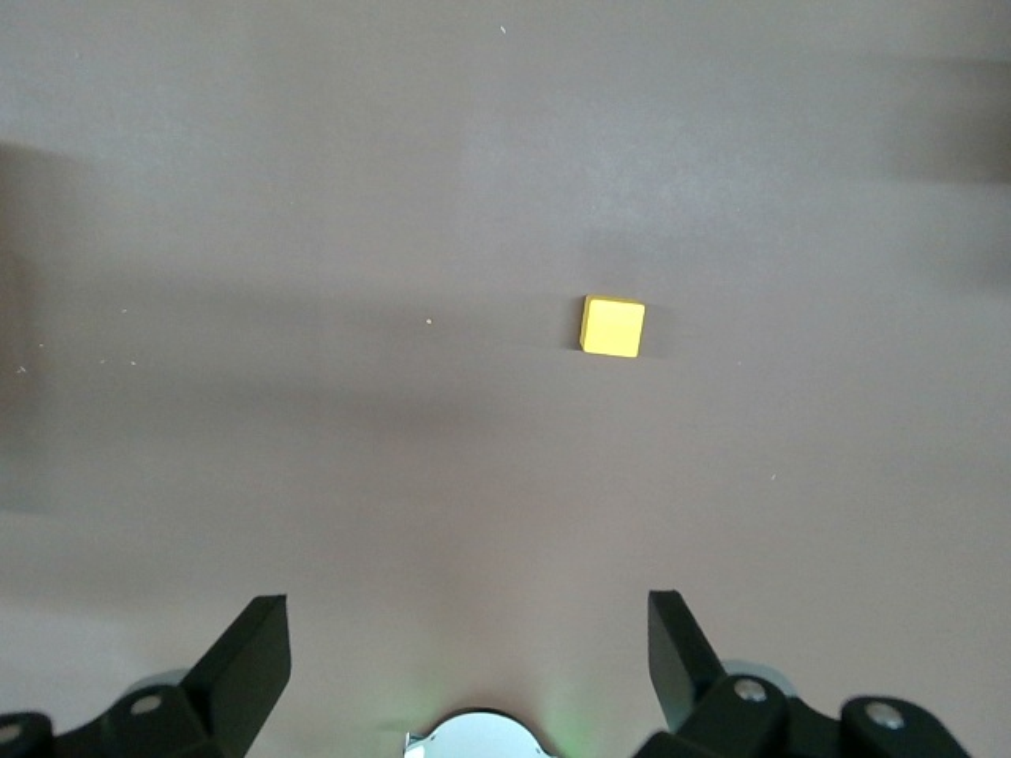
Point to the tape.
Not in view
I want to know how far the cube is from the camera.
Around 55.5 centimeters
